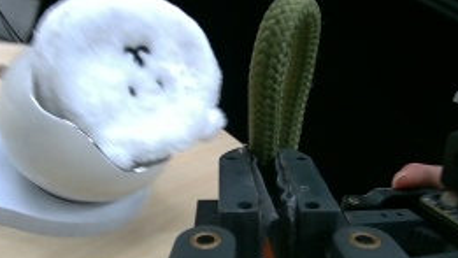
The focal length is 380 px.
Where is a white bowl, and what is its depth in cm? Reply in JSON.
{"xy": [53, 153], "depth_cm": 24.1}
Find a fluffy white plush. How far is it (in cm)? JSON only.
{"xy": [125, 69], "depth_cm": 27.3}
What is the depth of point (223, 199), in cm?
8.3
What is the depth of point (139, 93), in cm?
28.2
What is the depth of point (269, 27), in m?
0.10
